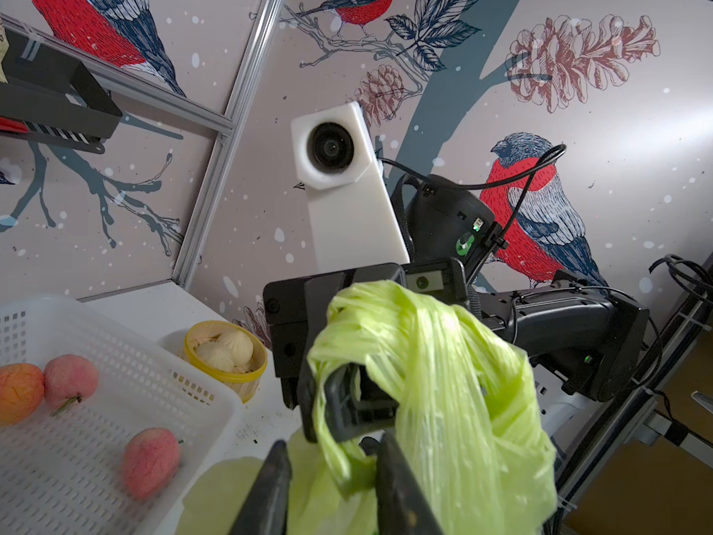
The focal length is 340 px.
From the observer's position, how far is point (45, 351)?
47.3cm

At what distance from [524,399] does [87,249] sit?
2.737ft

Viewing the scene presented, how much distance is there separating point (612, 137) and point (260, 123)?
0.74 metres

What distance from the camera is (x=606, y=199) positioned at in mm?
686

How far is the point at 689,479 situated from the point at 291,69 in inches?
45.40

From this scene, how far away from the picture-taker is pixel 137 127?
65.5 centimetres

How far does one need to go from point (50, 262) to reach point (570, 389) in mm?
867

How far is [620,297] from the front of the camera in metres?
0.39

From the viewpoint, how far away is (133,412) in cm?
48.0

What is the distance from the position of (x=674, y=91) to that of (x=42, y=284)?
1.20 metres

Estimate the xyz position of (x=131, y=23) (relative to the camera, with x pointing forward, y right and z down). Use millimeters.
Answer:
(546, -389, -395)

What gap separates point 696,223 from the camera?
65.8 cm

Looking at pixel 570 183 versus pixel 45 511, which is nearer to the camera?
pixel 45 511

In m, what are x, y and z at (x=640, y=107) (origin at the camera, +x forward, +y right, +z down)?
(0.653, 0.506, -0.271)

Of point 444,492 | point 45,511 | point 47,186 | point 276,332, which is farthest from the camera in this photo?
point 47,186

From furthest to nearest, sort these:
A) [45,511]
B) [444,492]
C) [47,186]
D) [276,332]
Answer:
[47,186] > [45,511] > [276,332] > [444,492]

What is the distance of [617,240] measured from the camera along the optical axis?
69.1 cm

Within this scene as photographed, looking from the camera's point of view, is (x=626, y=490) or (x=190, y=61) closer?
(x=190, y=61)

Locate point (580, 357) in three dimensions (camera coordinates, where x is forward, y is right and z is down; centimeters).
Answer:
(42.1, 25.5, 9.6)

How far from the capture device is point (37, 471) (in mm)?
371

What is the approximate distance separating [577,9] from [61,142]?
2.844ft

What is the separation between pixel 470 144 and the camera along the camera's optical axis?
2.389ft

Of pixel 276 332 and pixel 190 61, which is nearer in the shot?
pixel 276 332
